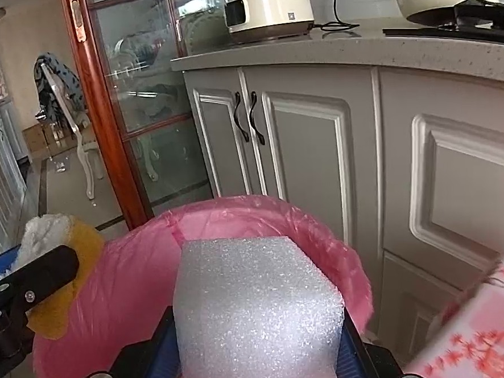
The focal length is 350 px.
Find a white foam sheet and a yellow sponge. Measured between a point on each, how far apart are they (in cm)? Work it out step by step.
White foam sheet: pixel (257, 315), depth ~ 10.3 cm
Yellow sponge: pixel (48, 320), depth ~ 15.2 cm
Gap in the image plane ~ 10.7 cm
Depth gap = 15.2 - 10.3 = 4.9 cm
Straight-line distance = sqrt(gap in the image plane**2 + depth gap**2) = sqrt(10.7**2 + 4.9**2) = 11.8 cm
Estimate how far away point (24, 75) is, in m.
3.901
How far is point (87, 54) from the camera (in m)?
0.950
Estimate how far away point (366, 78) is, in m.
0.472
